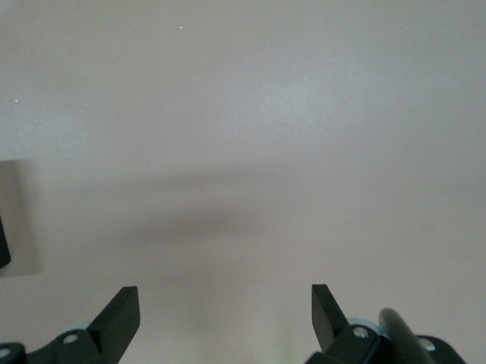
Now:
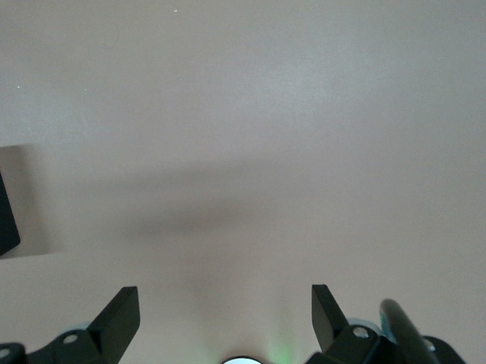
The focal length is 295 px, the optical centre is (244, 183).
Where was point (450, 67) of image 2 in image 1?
[459, 90]
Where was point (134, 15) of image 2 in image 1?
[138, 31]
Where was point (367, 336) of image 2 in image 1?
on the gripper
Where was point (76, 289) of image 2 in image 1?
[68, 311]
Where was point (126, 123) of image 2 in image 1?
[126, 139]
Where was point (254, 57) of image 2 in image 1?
[260, 75]
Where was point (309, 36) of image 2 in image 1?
[316, 56]
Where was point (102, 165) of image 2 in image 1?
[100, 182]
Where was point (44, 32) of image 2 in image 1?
[45, 46]
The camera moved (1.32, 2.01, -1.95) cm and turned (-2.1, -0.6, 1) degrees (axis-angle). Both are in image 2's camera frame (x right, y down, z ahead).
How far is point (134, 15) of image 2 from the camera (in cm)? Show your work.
In image 1: (138, 31)
Lens distortion: small
Without the rotation = (138, 31) rotated by (2.1, 0.6, -1) degrees = (137, 20)
Shift in y = 20 - 15 = 5 px, too small to triangulate
Depth by eye ≈ 56.4 cm
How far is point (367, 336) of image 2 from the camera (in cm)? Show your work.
In image 1: it moves with the camera, so can't triangulate
Depth by eye ≈ 10.0 cm
